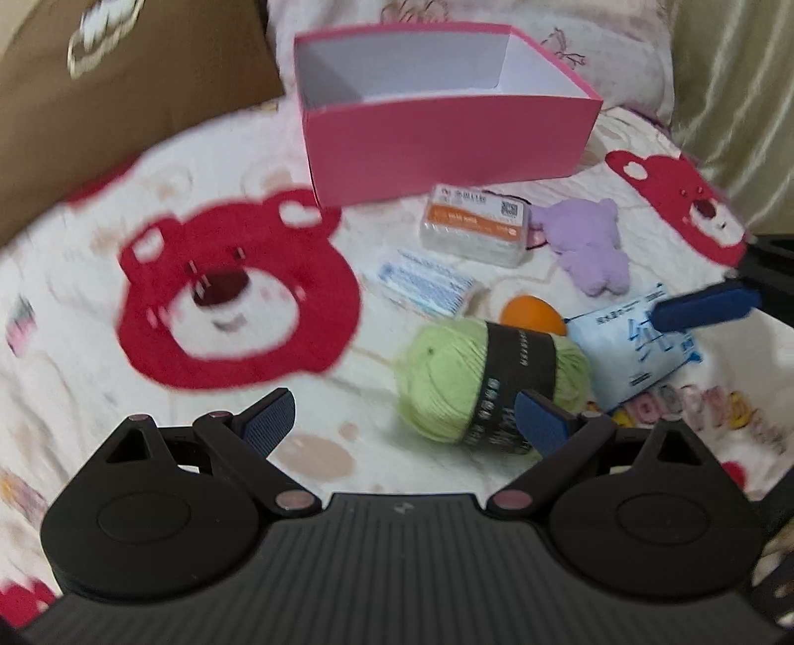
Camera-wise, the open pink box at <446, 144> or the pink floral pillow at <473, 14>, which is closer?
open pink box
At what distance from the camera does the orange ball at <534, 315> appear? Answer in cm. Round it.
25
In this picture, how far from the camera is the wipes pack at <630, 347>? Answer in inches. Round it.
10
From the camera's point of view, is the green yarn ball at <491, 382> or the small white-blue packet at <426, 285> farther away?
small white-blue packet
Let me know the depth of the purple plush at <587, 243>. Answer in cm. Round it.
29
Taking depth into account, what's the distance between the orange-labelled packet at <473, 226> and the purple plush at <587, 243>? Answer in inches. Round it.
4
